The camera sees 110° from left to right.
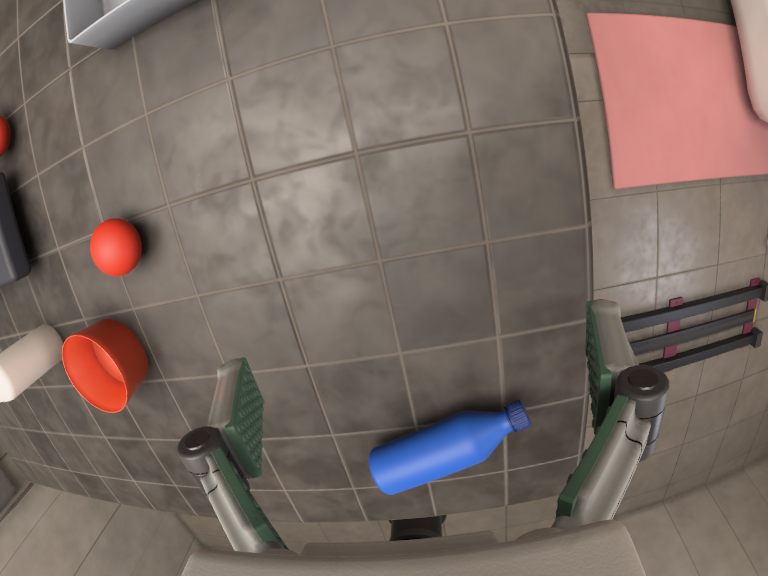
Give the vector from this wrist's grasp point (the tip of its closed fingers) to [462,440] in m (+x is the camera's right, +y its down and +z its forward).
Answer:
(0.058, 0.110, 0.181)

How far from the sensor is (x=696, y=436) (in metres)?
1.40

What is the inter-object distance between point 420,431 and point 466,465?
5.6cm

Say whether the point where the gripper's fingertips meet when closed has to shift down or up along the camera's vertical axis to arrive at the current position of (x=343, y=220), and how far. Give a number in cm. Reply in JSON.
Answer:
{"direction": "up", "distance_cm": 8.3}

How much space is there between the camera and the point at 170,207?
1.065 ft

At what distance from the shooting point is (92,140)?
30.3cm

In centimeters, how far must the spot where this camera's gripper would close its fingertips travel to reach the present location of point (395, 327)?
19.6

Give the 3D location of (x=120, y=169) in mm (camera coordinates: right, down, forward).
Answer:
(-253, -114, 313)

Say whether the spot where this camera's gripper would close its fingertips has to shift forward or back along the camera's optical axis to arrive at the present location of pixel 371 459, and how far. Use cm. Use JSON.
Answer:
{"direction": "forward", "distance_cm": 21.4}

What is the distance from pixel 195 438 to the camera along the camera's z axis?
4.30 inches

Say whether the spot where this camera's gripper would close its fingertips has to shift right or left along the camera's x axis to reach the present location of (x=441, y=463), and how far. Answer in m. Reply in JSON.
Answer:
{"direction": "right", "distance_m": 0.040}

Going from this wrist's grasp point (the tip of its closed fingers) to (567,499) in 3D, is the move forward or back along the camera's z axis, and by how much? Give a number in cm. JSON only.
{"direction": "back", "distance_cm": 8.8}

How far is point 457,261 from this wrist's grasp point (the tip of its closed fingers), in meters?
0.18

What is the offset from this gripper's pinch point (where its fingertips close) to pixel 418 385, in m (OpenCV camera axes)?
(0.020, 0.065, 0.217)

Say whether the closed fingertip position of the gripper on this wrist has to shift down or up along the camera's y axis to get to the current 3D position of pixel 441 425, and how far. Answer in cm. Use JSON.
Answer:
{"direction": "down", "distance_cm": 10.2}

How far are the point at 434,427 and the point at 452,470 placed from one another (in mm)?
46

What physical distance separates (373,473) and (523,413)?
0.15 m

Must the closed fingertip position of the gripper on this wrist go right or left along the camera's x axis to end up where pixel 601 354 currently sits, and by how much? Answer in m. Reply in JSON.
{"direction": "right", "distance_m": 0.054}

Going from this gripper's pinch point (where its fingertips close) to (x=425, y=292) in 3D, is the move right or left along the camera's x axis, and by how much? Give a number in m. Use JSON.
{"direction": "right", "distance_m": 0.023}

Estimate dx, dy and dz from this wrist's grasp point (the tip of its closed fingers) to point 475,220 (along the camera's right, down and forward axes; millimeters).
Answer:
(61, -82, 157)
